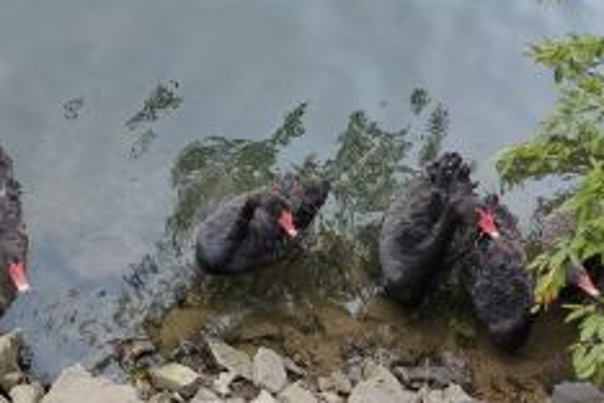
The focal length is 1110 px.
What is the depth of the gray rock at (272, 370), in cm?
798.0
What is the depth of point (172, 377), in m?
7.812
